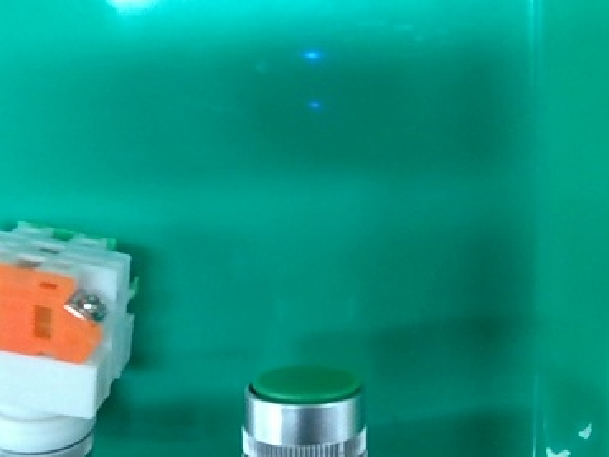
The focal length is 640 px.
Operator: Let me check the distance from the surface at x=53, y=431 to the surface at x=398, y=343. Round it.
Robot: 0.09 m
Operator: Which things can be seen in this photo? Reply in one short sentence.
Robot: There is a white and orange part with a screw, and a silver cylinder with a green top, on a shiny green surface.
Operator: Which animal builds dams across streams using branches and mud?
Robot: The beaver
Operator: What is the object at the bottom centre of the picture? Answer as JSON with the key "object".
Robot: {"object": "silver cylinder with a round green top"}
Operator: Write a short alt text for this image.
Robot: Two small mechanical-looking parts sit near the bottom of a glossy green surface.
Operator: At what distance from the camera does the green cap at x=306, y=385 appear? Round it.
Robot: 0.14 m
